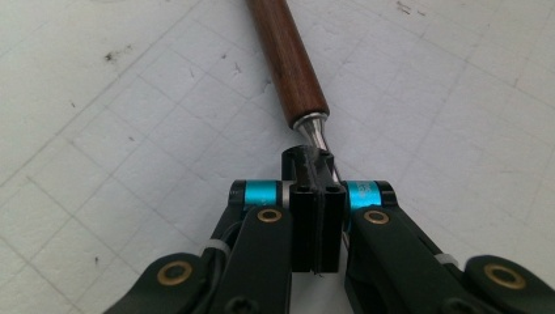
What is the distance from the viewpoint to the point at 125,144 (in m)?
0.115

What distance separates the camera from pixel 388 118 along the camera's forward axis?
0.405ft

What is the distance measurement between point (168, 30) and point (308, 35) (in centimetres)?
6.7

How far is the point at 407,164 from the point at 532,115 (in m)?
0.065

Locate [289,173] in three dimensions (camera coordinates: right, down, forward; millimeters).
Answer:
(4, 5, 90)

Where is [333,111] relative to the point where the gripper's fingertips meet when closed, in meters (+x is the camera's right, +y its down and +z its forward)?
(0.015, -0.027, 0.010)

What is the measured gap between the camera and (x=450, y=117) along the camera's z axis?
0.409ft

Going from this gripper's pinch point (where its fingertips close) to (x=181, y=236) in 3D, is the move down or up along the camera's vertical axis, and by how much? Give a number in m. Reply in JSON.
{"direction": "down", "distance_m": 0.022}

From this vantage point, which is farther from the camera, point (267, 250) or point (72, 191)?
point (72, 191)

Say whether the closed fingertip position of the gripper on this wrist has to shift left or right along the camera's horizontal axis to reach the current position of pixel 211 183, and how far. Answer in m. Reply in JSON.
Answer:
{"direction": "left", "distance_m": 0.036}

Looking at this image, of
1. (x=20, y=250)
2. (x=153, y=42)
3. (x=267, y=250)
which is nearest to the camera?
(x=267, y=250)

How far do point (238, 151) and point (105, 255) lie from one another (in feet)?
0.201

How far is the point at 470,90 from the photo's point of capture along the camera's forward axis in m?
0.130

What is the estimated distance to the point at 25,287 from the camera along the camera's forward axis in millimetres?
97

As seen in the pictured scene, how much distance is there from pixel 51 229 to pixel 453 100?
172mm

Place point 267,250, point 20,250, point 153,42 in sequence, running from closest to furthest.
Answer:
point 267,250
point 20,250
point 153,42

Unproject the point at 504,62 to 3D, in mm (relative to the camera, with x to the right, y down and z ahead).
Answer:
(109, -46, 136)

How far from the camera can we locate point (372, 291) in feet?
0.205

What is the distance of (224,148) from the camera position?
0.116 m

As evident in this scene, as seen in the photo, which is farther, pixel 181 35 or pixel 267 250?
pixel 181 35

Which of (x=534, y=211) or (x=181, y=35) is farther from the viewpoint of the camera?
(x=181, y=35)

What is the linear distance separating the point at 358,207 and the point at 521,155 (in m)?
0.096

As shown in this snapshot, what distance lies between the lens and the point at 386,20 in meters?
0.142

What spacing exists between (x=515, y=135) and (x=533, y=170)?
1.6cm

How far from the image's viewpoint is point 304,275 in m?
0.101

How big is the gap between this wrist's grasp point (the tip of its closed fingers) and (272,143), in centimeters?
1.8

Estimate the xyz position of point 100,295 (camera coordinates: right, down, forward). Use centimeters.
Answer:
(-6.1, 4.7, 9.7)
